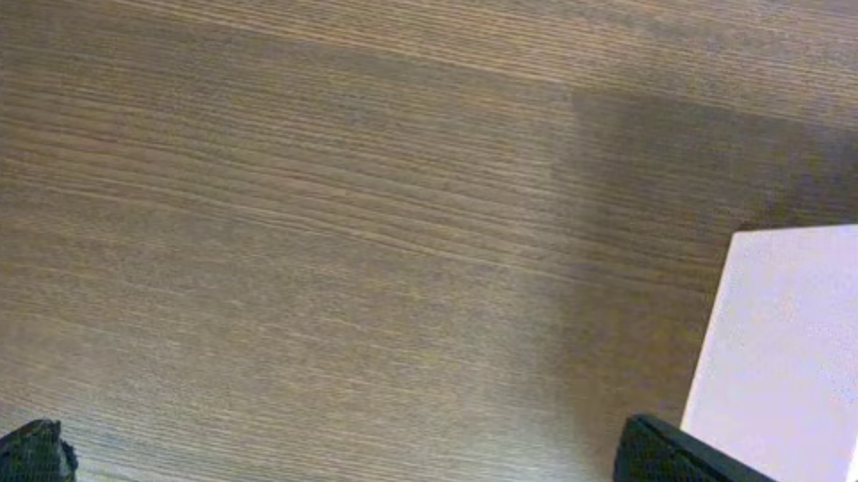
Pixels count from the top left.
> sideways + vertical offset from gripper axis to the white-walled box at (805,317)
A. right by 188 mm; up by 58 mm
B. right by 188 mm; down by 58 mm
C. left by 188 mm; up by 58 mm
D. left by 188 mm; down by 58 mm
B.
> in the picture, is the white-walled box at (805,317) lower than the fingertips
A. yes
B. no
B.
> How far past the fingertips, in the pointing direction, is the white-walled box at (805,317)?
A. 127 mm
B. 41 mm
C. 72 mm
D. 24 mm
A.
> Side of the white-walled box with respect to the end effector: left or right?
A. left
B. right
B.
